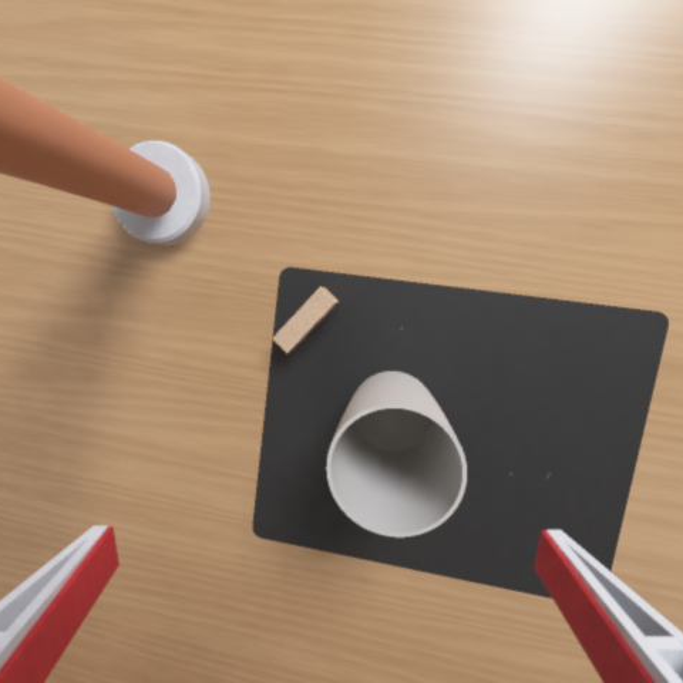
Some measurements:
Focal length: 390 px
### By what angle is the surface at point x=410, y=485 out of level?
89°

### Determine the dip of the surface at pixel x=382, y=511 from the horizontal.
89°

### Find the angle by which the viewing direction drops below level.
81°

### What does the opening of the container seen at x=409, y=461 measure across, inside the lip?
8.0 centimetres

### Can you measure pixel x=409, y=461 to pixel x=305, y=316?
15.5 centimetres

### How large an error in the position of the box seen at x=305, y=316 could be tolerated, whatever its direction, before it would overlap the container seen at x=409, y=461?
6.7 centimetres

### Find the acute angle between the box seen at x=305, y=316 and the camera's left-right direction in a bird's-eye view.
46°

